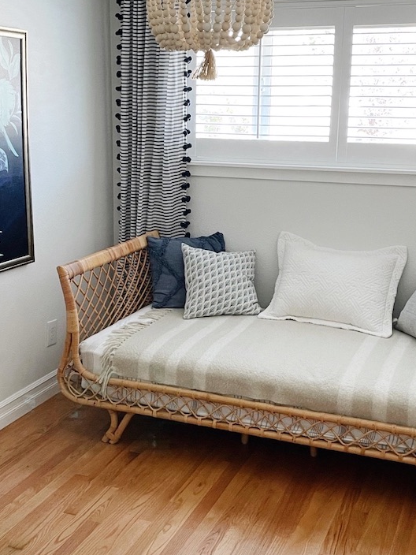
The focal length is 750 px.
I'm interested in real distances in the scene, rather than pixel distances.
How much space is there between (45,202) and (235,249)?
1.08 metres

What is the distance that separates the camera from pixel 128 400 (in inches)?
134

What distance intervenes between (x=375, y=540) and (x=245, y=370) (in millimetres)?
828

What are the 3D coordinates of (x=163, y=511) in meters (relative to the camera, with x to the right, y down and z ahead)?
(-0.17, 0.91, 2.94)

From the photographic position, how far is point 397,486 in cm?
316

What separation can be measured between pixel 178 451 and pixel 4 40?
2038 mm

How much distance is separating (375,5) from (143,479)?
252 cm

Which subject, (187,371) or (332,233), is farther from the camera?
(332,233)

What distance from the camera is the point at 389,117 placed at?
379 cm

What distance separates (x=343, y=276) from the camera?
3711 millimetres

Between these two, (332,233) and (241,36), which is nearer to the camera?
(241,36)

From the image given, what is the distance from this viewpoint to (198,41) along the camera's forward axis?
2098mm

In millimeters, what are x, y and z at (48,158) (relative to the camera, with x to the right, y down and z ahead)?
(-818, -609, 3805)

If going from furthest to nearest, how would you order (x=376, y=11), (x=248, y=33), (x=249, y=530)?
(x=376, y=11) > (x=249, y=530) > (x=248, y=33)

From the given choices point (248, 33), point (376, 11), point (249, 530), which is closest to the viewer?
point (248, 33)

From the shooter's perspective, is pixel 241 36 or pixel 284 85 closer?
pixel 241 36

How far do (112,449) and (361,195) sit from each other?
1786 millimetres

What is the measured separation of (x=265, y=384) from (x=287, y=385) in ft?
0.32

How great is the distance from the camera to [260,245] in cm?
412

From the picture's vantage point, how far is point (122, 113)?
419cm

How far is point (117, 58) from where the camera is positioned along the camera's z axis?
423 cm

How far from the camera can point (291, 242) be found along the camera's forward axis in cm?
396

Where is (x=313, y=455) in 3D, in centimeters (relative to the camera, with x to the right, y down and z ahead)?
(47, 78, 332)
